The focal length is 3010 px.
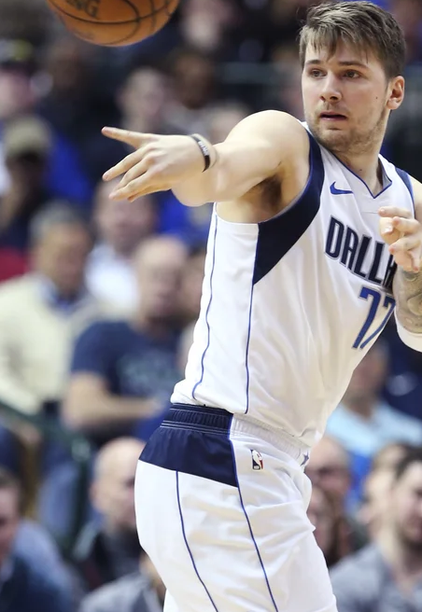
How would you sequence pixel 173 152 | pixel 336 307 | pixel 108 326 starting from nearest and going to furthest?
pixel 173 152 → pixel 336 307 → pixel 108 326

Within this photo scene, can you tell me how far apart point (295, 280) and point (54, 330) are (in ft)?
31.3

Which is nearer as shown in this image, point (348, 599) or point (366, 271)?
point (366, 271)

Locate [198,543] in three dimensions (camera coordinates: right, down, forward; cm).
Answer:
(-4, 67, 844)

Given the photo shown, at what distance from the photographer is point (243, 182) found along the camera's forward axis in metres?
7.92

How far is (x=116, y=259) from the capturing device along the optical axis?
64.8 ft

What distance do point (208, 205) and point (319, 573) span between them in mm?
12787

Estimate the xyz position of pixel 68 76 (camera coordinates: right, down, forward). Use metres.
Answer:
(-1.04, -1.68, 22.04)

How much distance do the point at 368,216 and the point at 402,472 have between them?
17.6ft

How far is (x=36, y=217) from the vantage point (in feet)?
65.8

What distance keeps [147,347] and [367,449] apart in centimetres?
140

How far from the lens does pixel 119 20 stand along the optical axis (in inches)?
408

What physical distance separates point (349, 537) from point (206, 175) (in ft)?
25.2

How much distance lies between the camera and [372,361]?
17.6 meters

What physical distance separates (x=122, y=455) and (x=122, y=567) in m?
0.61

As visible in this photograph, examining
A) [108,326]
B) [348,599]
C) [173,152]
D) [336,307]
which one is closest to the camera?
[173,152]

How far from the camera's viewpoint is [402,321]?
9079mm

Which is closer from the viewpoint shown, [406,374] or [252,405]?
[252,405]

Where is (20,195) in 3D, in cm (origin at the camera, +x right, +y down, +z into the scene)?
(-128, -74, 2024)

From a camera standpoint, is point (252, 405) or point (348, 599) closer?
point (252, 405)

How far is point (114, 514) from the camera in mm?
14503

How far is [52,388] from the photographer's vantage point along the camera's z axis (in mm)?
17886

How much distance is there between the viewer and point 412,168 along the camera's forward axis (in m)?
22.3
